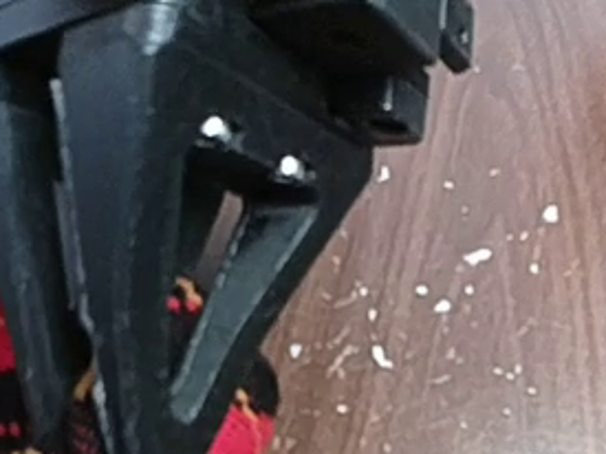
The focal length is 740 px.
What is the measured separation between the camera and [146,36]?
100mm

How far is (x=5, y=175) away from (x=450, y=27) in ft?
0.271

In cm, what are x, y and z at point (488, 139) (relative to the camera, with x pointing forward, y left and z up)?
(24.6, -6.2, 3.0)

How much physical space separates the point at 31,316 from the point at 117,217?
0.103 ft

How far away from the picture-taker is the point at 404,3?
114mm

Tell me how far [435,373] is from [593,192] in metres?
0.095

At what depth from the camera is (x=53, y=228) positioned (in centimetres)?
12.7

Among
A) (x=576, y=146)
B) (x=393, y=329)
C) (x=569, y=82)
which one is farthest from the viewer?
(x=569, y=82)

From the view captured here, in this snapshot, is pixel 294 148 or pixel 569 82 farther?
pixel 569 82

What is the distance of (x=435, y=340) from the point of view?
18.6 centimetres

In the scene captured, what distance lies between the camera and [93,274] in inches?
4.36

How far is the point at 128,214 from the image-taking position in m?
0.105

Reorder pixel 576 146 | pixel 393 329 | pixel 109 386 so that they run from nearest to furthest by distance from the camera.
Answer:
pixel 109 386 < pixel 393 329 < pixel 576 146

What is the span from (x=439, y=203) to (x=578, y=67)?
111mm

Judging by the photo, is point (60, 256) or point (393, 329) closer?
point (60, 256)

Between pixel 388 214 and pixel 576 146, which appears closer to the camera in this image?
pixel 388 214

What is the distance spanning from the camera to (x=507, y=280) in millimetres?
202

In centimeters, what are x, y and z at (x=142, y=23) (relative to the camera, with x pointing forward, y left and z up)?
(10.0, 2.2, 2.9)

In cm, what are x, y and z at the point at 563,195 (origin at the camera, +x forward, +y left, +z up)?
(22.9, -8.3, 1.2)

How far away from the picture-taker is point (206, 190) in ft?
0.537

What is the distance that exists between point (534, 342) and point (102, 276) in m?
0.121

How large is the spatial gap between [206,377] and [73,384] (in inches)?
0.94

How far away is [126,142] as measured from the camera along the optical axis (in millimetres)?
103
